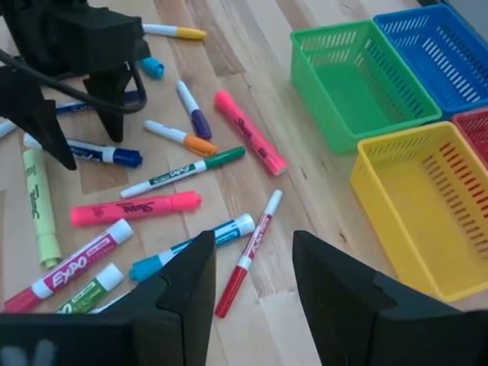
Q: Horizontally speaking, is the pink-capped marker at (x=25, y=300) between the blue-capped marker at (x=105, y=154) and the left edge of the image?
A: yes
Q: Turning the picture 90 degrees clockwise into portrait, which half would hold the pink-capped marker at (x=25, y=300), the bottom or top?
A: top
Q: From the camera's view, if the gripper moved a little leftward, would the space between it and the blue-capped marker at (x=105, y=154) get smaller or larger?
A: smaller
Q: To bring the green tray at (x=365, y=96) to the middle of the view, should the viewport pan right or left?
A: right
